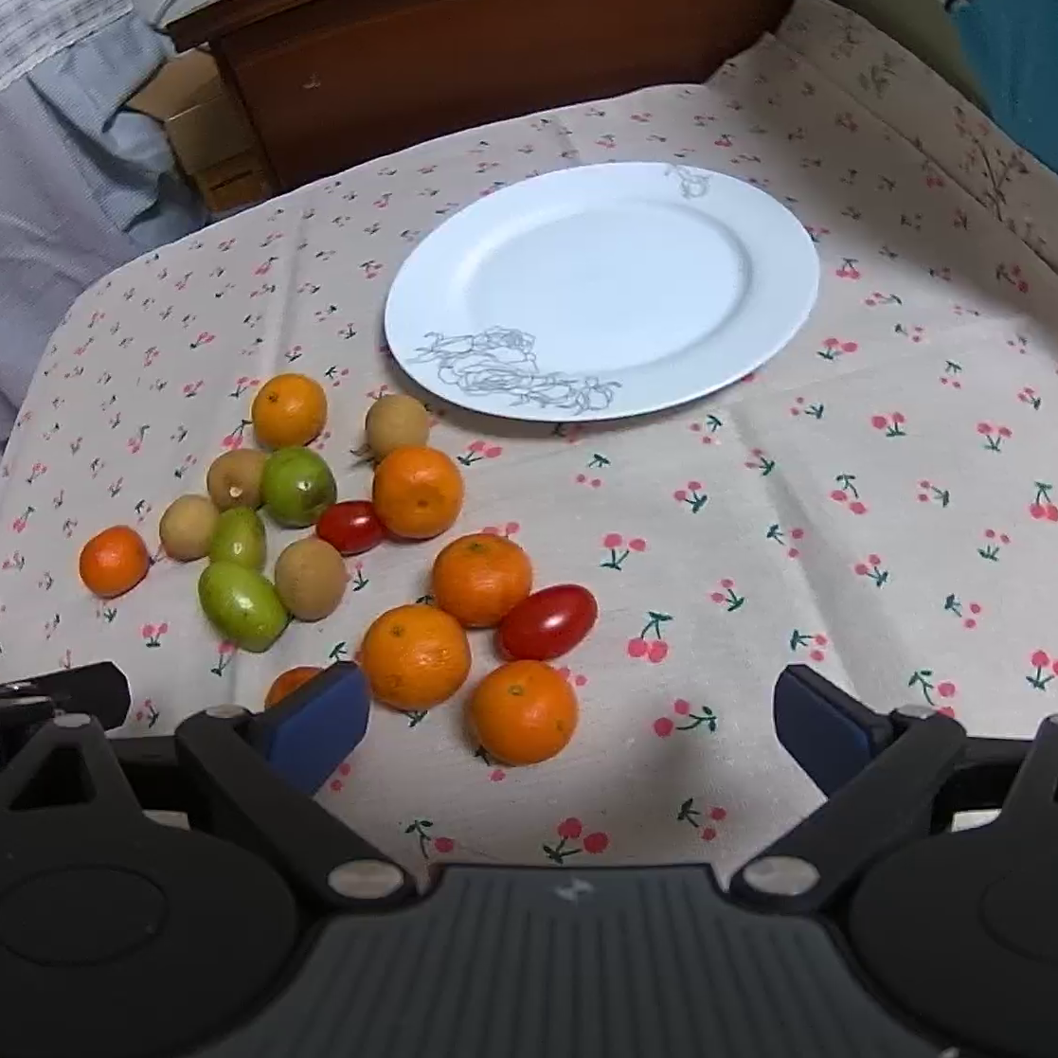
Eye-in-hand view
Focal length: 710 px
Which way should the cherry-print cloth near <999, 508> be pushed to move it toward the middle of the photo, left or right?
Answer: Left.
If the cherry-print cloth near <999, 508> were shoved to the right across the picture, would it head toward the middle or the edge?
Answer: The edge.
